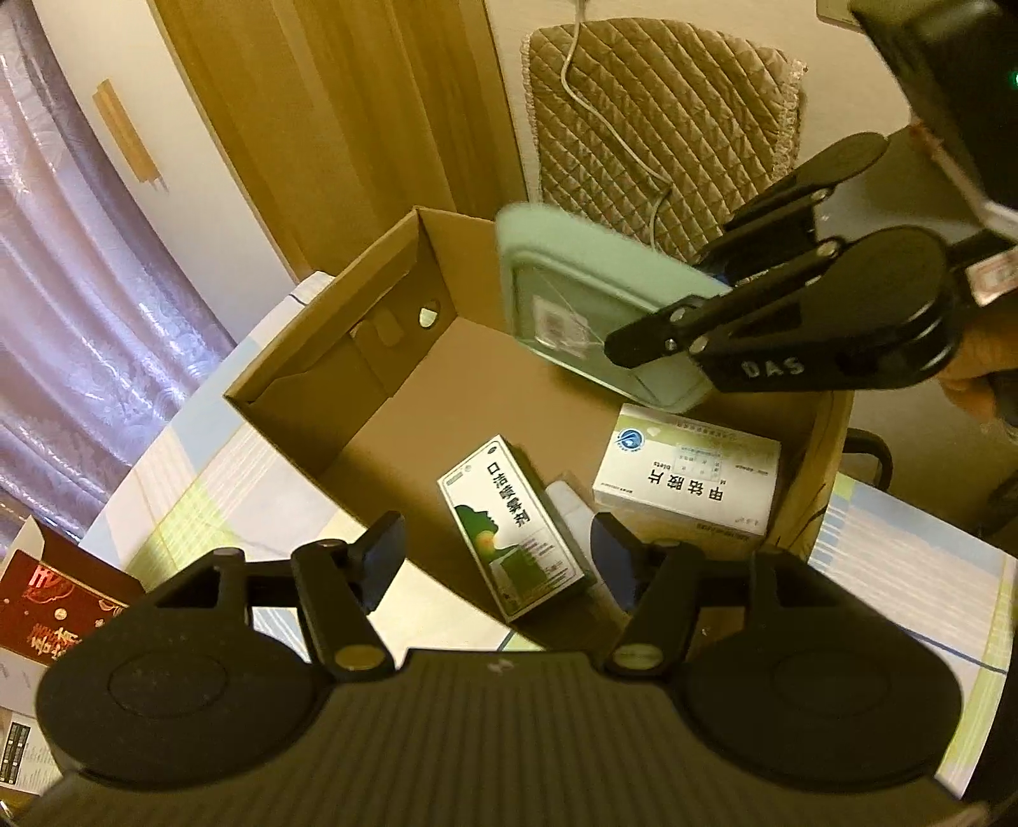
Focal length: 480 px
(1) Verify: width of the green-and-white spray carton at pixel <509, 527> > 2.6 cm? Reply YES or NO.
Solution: YES
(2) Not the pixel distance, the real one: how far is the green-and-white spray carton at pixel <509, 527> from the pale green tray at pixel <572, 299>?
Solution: roughly 15.0 cm
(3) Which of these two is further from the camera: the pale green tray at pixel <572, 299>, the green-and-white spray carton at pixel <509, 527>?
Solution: My answer is the green-and-white spray carton.
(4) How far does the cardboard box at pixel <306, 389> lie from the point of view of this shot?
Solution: The camera is 33.8 cm from the cardboard box at pixel <306, 389>.
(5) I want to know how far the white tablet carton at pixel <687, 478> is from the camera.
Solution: The depth is 29.5 cm.
